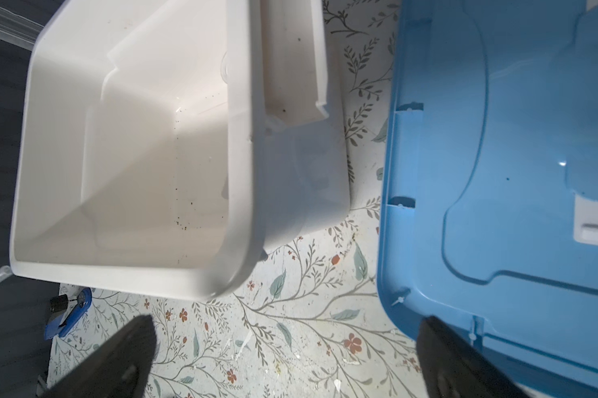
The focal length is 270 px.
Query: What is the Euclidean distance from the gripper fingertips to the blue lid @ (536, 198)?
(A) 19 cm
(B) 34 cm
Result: A
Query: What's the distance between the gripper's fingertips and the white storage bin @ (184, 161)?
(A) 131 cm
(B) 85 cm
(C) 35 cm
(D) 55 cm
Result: C
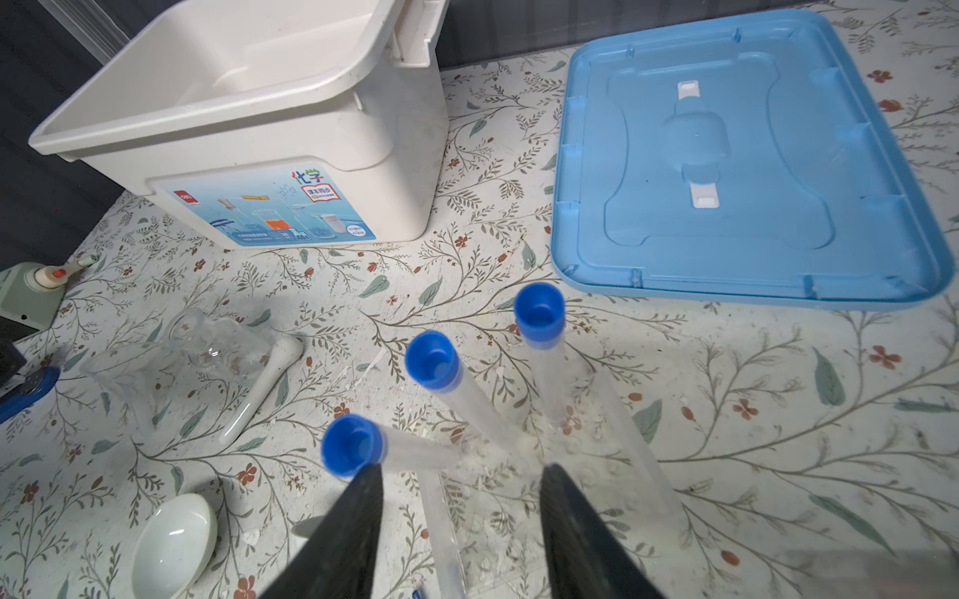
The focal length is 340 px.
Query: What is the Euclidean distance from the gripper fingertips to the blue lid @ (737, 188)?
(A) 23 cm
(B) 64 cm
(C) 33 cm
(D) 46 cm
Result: C
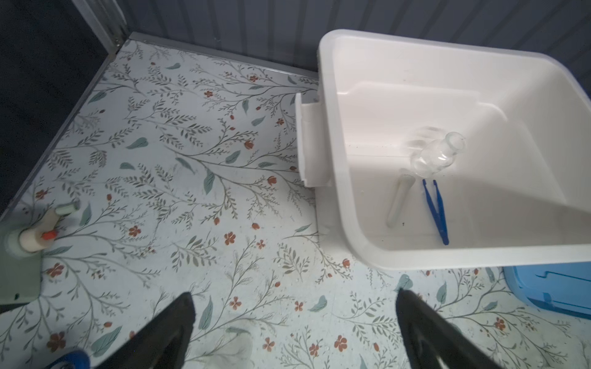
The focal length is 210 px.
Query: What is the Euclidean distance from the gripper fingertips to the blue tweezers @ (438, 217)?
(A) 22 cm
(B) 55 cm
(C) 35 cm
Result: C
